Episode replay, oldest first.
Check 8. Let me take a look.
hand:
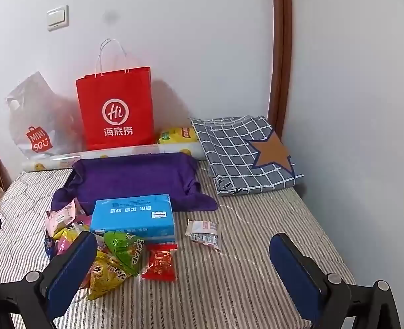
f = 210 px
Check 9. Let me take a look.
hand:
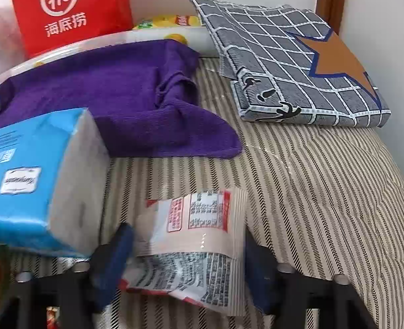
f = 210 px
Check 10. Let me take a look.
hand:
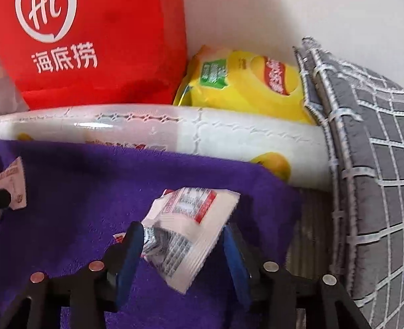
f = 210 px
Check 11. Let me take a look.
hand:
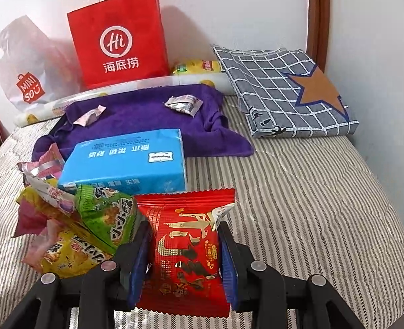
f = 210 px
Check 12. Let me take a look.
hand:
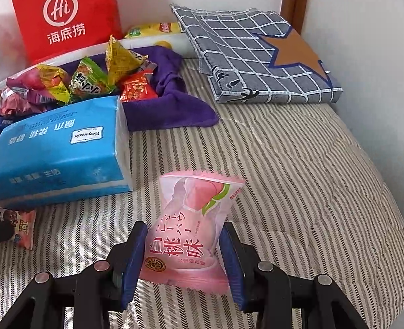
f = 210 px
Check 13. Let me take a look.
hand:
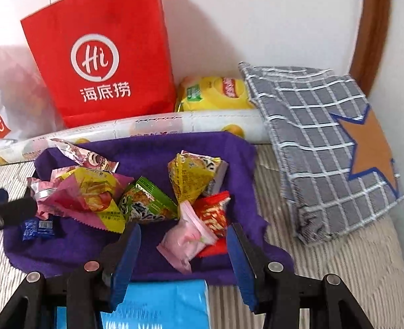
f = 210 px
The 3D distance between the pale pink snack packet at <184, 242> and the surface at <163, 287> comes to 5.4 cm.
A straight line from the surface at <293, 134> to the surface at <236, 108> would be 13.1 cm long.
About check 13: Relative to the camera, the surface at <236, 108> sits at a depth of 35.9 cm.
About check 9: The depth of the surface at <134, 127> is 13.6 cm.
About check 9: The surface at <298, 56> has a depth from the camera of 24.9 cm.
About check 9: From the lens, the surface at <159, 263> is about 9.2 cm away.
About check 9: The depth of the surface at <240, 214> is 11.1 cm.
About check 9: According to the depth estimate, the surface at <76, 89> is 22.9 cm from the camera.
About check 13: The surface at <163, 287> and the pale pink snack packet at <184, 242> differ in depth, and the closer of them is the surface at <163, 287>.
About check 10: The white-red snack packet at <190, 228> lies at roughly 12.3 cm from the camera.
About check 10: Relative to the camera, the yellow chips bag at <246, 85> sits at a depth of 19.8 cm.
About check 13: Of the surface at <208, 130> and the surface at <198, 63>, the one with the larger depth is the surface at <198, 63>.
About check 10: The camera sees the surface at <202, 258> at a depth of 11.1 cm.
